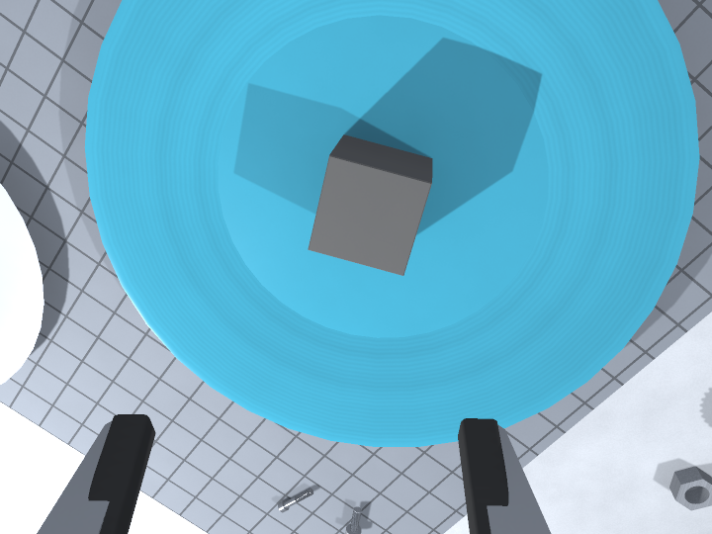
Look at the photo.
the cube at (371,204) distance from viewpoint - 24.8 cm
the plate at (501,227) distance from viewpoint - 28.9 cm
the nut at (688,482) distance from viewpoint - 32.6 cm
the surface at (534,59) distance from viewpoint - 25.6 cm
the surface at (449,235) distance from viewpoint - 29.4 cm
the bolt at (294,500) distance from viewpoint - 37.1 cm
